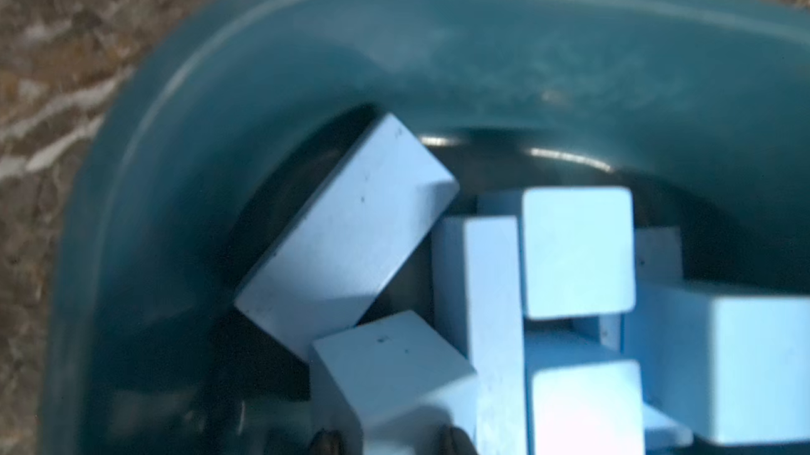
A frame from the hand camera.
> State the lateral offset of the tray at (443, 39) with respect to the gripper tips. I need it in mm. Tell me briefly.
Roughly 12 mm right for the tray at (443, 39).
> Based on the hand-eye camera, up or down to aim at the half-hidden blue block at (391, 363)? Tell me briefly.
Up, in the camera frame.
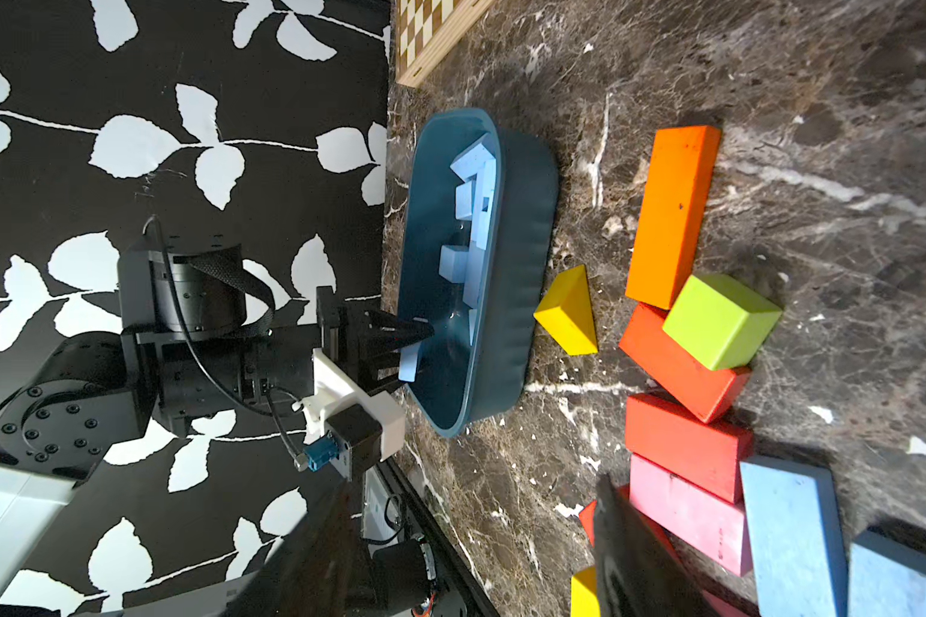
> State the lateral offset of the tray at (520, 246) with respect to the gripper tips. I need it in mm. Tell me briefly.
Roughly 36 mm right for the tray at (520, 246).
